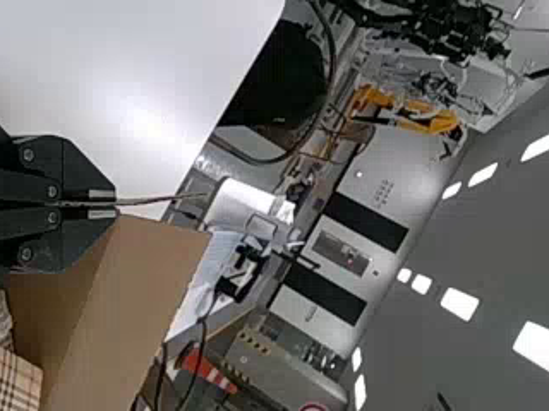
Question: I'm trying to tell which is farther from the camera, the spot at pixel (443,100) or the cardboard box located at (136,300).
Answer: the spot at pixel (443,100)

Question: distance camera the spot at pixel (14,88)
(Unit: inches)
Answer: 10.5 inches

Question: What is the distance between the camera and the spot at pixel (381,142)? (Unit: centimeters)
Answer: 975.1 centimeters

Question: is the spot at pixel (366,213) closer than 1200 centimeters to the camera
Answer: yes

